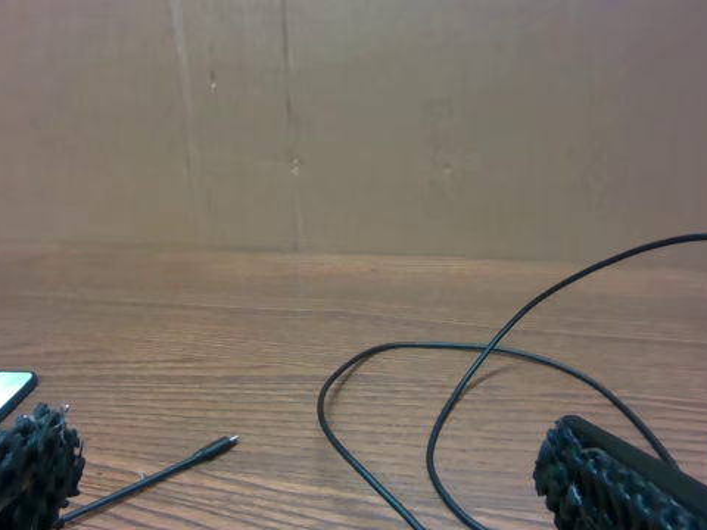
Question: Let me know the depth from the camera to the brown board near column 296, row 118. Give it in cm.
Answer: 57.7 centimeters

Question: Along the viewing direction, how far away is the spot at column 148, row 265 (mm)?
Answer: 630 millimeters

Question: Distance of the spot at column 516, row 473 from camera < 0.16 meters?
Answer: no

